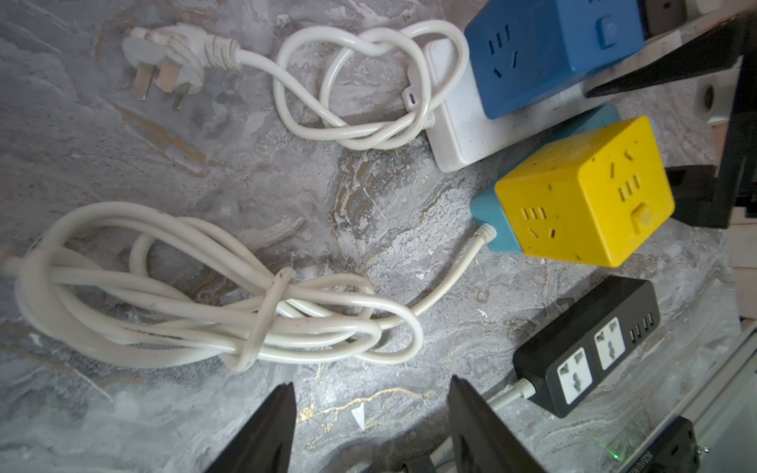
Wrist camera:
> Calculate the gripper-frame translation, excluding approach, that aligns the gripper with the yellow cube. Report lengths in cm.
right 11.0, then up 4.6
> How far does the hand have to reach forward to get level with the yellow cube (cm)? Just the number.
6.8
